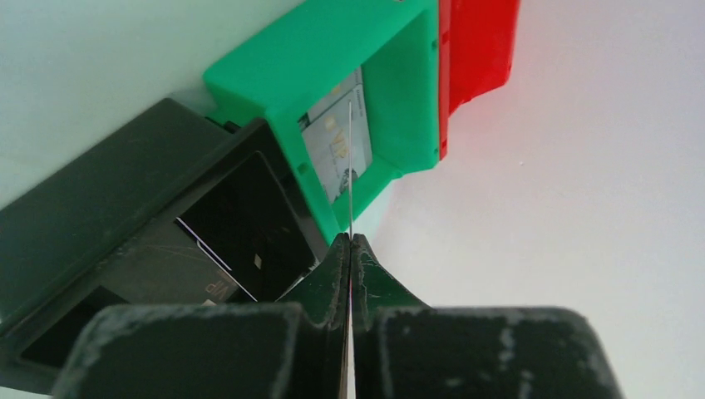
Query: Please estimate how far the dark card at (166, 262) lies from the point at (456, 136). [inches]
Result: 11.5 in
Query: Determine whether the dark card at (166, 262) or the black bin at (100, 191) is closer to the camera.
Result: The black bin
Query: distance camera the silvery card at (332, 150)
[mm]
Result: 269 mm
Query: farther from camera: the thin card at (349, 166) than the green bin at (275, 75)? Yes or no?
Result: Yes
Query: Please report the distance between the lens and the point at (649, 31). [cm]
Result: 27.4 cm
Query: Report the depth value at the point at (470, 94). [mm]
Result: 349 mm
